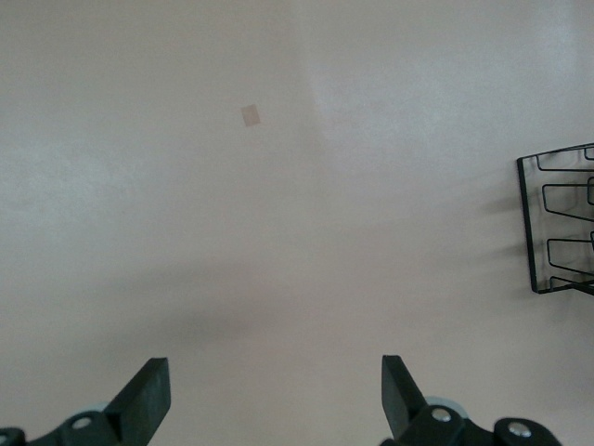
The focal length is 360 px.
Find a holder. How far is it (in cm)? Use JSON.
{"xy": [529, 223], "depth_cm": 57.5}
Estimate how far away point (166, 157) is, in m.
0.556
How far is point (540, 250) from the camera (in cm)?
58.2
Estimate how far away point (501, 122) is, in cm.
55.8
